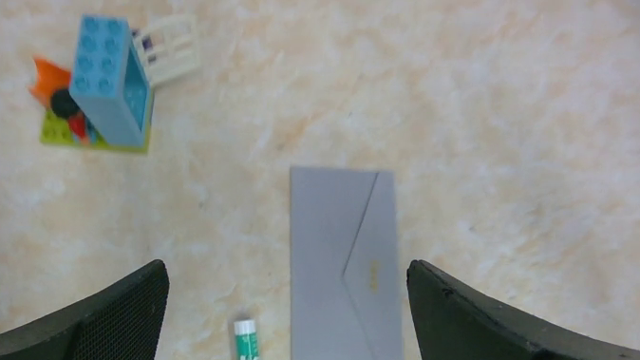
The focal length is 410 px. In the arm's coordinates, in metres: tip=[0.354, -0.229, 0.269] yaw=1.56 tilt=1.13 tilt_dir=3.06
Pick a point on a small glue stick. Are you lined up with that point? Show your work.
Small glue stick: at (244, 327)
Spot straight below the gripper: (246, 305)
Error right in the picture ≈ -0.002 m
Error up in the picture ≈ -0.020 m
Picture right, in the arm's axes = (cos(yaw), sin(yaw)) = (cos(1.56), sin(1.56)) = (0.011, 1.000)
Picture up, in the arm's axes = (-sin(yaw), cos(yaw)) = (-1.000, 0.011)
Move = error right × picture right + error up × picture up = -0.002 × (0.011, 1.000) + (-0.020) × (-1.000, 0.011) = (0.020, -0.002) m
Target = tip + move = (0.354, -0.229) + (0.020, -0.002) = (0.374, -0.231) m
Length of the move = √(0.020² + (-0.002)²) = 0.02010 m
Lined up (within 0.02 m)? 0.02010 ≥ 0.02, so no
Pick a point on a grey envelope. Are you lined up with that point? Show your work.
Grey envelope: at (348, 358)
Spot straight below the gripper: (246, 305)
Error right in the picture ≈ 0.100 m
Error up in the picture ≈ -0.048 m
Picture right, in the arm's axes = (cos(yaw), sin(yaw)) = (cos(1.56), sin(1.56)) = (0.011, 1.000)
Picture up, in the arm's axes = (-sin(yaw), cos(yaw)) = (-1.000, 0.011)
Move = error right × picture right + error up × picture up = 0.100 × (0.011, 1.000) + (-0.048) × (-1.000, 0.011) = (0.049, 0.099) m
Target = tip + move = (0.354, -0.229) + (0.049, 0.099) = (0.403, -0.130) m
Length of the move = √(0.049² + 0.099²) = 0.110 m
Lined up (within 0.02 m)? 0.110 ≥ 0.02, so no
